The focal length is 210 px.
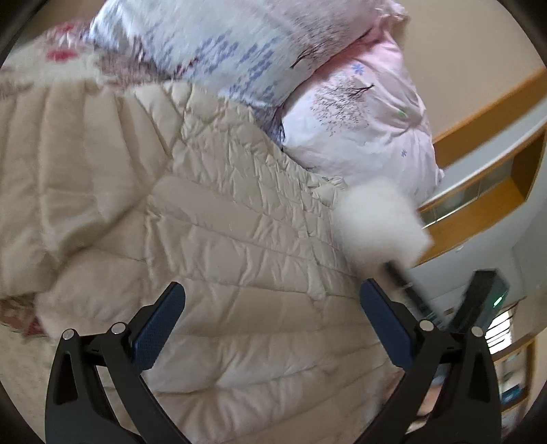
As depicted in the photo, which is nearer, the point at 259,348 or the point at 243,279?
the point at 259,348

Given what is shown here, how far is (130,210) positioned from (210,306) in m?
0.089

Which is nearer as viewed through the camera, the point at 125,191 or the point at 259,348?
the point at 125,191

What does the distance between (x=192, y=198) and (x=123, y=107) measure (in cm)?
11.4

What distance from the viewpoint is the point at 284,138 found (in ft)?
1.128

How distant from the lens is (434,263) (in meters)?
1.424

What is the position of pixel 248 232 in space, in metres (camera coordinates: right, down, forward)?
(-0.022, 0.008, 0.203)

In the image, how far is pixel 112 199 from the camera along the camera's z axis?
111mm

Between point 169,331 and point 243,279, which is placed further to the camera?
point 243,279

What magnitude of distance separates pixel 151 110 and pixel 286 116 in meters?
0.229

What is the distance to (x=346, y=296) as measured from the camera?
288 millimetres

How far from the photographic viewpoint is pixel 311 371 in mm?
166

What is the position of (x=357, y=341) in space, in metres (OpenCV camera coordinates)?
(0.124, 0.170, 0.252)

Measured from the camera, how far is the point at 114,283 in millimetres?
97

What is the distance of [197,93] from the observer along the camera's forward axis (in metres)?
0.202

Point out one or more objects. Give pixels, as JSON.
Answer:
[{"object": "raised sleeve", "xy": [376, 219]}, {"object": "floral bedspread", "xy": [21, 324]}]

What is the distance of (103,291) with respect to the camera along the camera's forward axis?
89mm

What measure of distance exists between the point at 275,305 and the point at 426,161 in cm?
50.6
